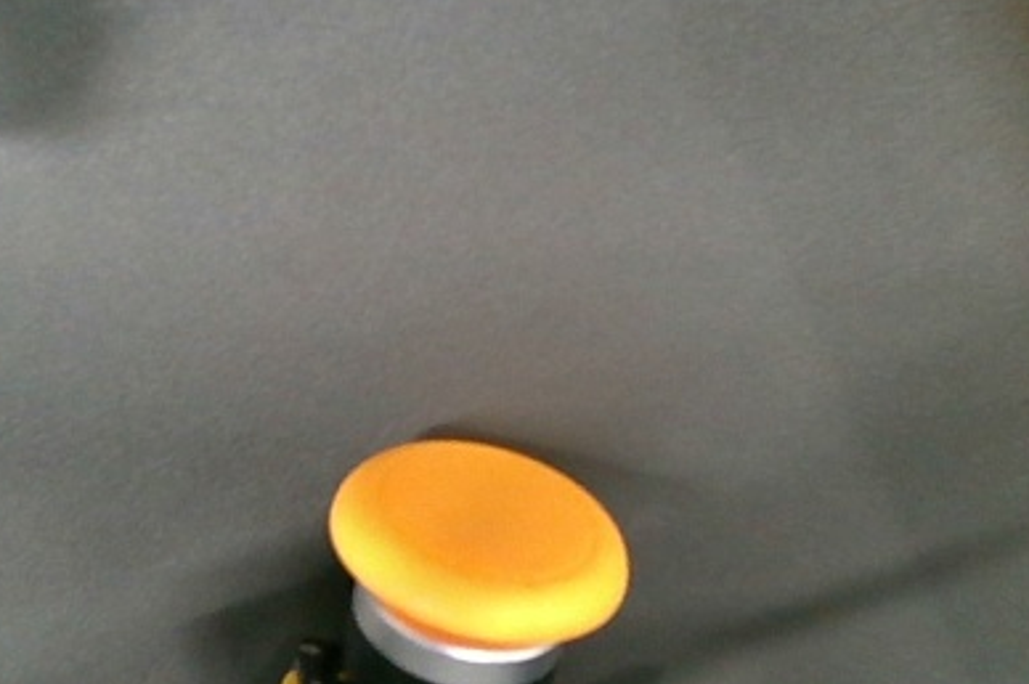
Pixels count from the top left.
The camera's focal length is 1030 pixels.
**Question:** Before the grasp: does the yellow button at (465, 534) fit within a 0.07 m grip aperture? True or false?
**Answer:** true

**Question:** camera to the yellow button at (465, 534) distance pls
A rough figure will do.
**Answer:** I'd say 13 cm.

